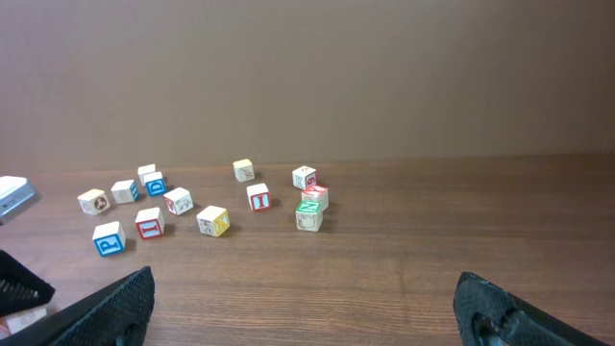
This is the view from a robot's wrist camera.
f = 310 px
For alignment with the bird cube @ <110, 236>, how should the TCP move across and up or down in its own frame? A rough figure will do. left by 26 centimeters and down by 17 centimeters
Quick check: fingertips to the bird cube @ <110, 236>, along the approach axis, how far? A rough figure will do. about 26 centimeters
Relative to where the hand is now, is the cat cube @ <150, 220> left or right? left
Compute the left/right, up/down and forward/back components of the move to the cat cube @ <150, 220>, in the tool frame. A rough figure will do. left by 22 centimeters, down by 17 centimeters and forward by 29 centimeters
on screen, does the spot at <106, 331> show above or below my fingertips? below
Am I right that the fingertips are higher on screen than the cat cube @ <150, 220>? nope
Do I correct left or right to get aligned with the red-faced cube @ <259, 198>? left
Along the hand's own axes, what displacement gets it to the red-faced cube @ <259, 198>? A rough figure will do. left by 7 centimeters, down by 16 centimeters and forward by 35 centimeters
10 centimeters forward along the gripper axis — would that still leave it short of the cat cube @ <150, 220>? yep
